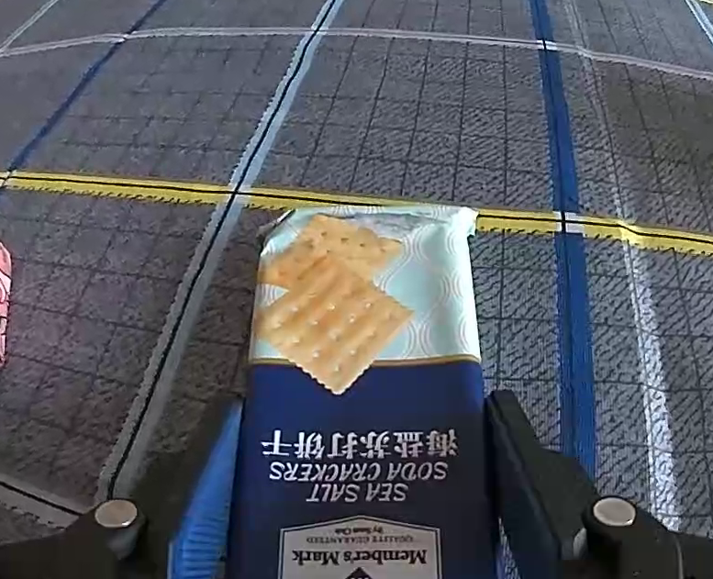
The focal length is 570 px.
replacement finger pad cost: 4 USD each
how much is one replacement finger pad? One replacement finger pad costs 4 USD.
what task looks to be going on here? The gripper seems to be grasping a packaged item to pick it up or put it down.
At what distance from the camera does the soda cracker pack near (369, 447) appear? 10.8 centimetres
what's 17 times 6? 102
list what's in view A pack of sea salt soda crackers, two gripper fingers, a grey checked cloth with coloured stripes, and part of a pink item at the left edge.
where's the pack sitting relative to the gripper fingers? It's between the two gripper fingers, above the checked cloth.
